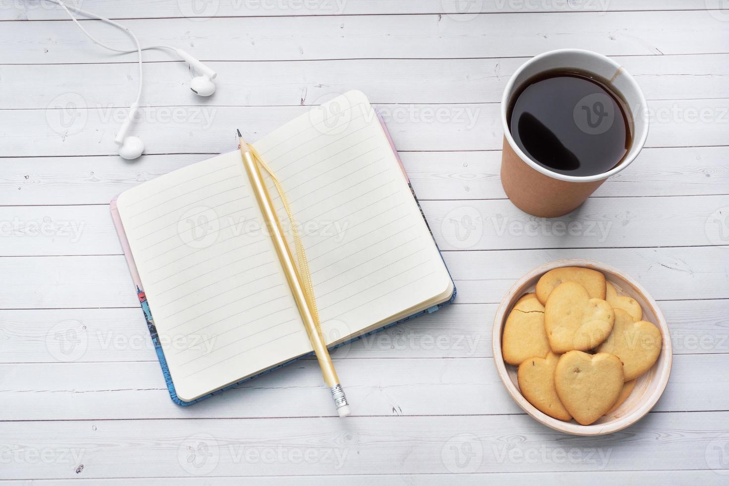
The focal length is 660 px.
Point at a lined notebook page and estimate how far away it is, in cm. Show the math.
Position in the image: (353, 215)
Opposite edges: (316, 108), (390, 316)
Span in the image = √((390 − 316)² + (316 − 108)²) = 221 px
True span ≈ 13.9 cm
Depth = focal length × true span ÷ span in the image = 660 × 13.9 ÷ 221 = 41.5 cm
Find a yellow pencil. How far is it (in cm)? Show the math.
Position in the image: (292, 277)
Opposite edges: (237, 130), (345, 414)
Span in the image = √((345 − 237)² + (414 − 130)²) = 304 px
True span ≈ 18.7 cm
Depth = focal length × true span ÷ span in the image = 660 × 18.7 ÷ 304 = 40.6 cm
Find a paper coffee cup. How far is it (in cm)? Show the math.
Position in the image: (543, 180)
Opposite edges: (525, 211), (606, 57)
Span in the image = √((606 − 525)² + (211 − 57)²) = 174 px
True span ≈ 9.9 cm
Depth = focal length × true span ÷ span in the image = 660 × 9.9 ÷ 174 = 37.6 cm
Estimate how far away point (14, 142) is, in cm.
46.5
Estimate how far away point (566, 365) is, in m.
0.384
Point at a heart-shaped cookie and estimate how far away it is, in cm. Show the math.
Position in the image: (588, 384)
Opposite edges: (580, 422), (594, 354)
Span in the image = √((594 − 580)² + (422 − 354)²) = 69 px
True span ≈ 4.1 cm
Depth = focal length × true span ÷ span in the image = 660 × 4.1 ÷ 69 = 39.2 cm
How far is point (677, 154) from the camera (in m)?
0.452
